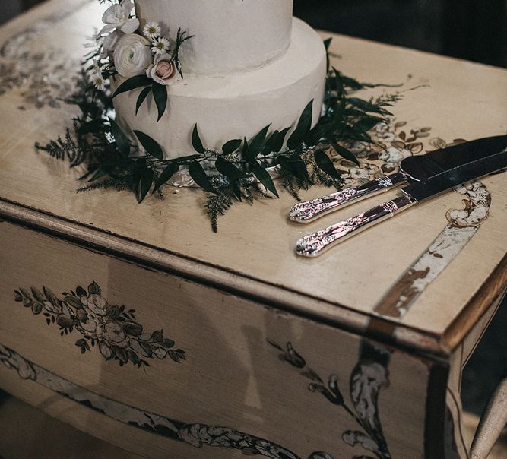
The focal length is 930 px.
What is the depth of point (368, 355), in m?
0.892
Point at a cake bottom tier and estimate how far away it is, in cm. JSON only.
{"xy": [234, 99], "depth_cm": 99.8}
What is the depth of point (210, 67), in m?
1.013
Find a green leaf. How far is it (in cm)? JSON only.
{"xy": [302, 128], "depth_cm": 104.0}
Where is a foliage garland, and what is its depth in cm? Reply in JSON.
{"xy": [224, 163], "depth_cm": 102.0}
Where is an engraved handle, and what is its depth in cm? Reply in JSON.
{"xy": [350, 226], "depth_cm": 97.2}
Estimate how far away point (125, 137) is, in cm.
106.1
